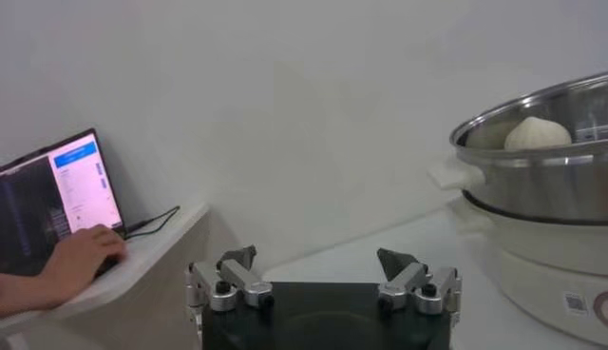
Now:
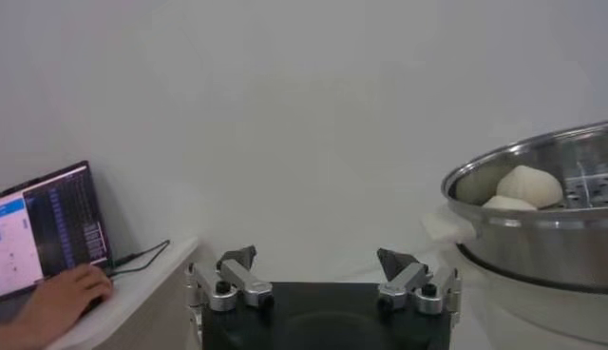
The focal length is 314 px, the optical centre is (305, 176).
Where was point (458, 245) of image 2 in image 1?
[466, 194]
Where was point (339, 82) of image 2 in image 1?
[345, 41]
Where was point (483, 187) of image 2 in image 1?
[490, 142]
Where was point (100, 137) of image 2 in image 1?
[105, 104]
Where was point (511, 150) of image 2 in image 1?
[523, 102]
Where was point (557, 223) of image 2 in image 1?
[566, 159]
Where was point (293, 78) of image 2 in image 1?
[297, 38]
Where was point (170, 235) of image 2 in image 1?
[179, 201]
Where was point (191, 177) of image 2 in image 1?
[198, 142]
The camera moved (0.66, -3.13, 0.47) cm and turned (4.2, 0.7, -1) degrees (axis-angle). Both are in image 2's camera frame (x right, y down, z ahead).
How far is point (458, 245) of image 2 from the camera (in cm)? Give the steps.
Match in image 1: (466, 194)
Lens distortion: small
With the camera's turn undone = (466, 194) rotated by (-4.2, -0.7, 1) degrees = (462, 220)
Shift in y = 220 - 245 = -25 px
Pixels from centre = 220 - 176 = 44 px
Depth = (focal length × move down - pixels from centre × move ahead) / shift = (314 × (-3.13) - 44 × 0.47) / (-25) = (-982.82 - 20.68) / (-25) = -1003.5 / (-25) = 40.1 cm
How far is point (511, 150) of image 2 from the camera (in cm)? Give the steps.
Match in image 1: (523, 102)
Lens distortion: small
With the camera's turn undone = (523, 102) rotated by (-4.2, -0.7, 1) degrees = (515, 130)
Shift in y = 130 - 150 = -20 px
Pixels from centre = 130 - 176 = -46 px
Depth = (focal length × move down - pixels from centre × move ahead) / shift = (314 × (-3.13) - (-46) × 0.47) / (-20) = (-982.82 - (-21.62)) / (-20) = -961.2 / (-20) = 48.1 cm
